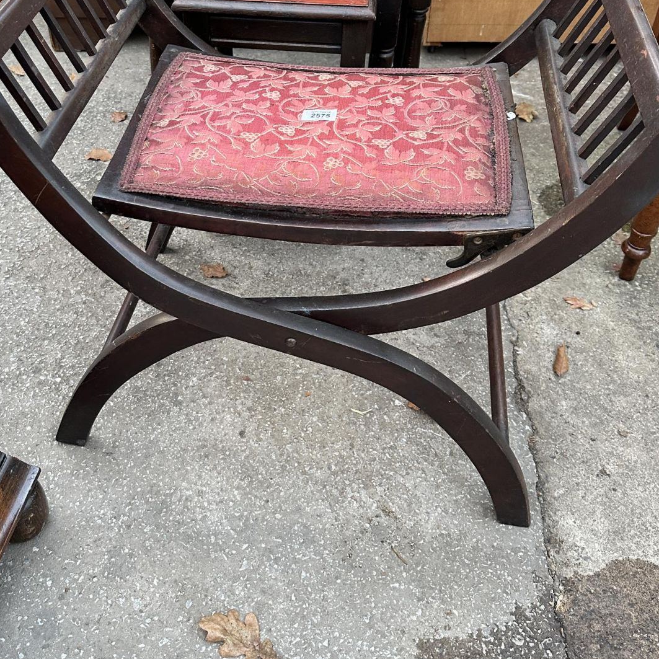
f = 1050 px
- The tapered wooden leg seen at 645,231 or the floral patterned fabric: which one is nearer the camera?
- The floral patterned fabric.
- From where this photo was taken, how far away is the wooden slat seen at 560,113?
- Close to 112 cm.
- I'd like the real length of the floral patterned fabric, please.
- Probably 40 cm.
